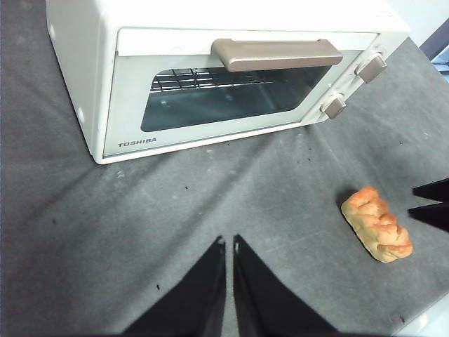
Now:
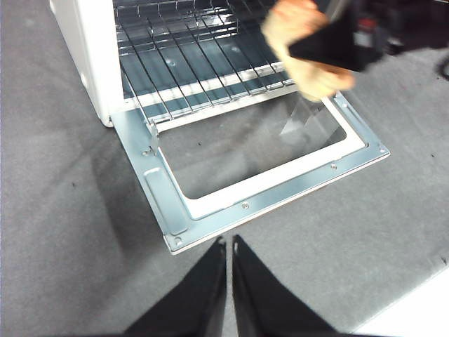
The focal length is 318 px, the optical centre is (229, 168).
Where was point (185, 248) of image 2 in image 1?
hidden
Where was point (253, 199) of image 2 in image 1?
hidden
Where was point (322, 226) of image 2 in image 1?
[298, 280]
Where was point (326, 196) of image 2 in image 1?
[302, 249]
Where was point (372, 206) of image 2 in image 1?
[343, 262]
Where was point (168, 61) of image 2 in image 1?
[163, 101]
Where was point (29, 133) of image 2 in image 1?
[9, 160]
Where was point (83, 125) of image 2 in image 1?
[69, 156]
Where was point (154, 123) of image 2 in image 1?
moved
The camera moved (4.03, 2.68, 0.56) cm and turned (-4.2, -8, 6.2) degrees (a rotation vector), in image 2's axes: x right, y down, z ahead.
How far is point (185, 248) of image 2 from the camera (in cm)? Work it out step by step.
Match in image 1: hidden, so can't triangulate
Depth ≈ 28.5 cm
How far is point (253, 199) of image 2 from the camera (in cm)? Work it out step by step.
Match in image 1: hidden, so can't triangulate
Depth ≈ 32.1 cm
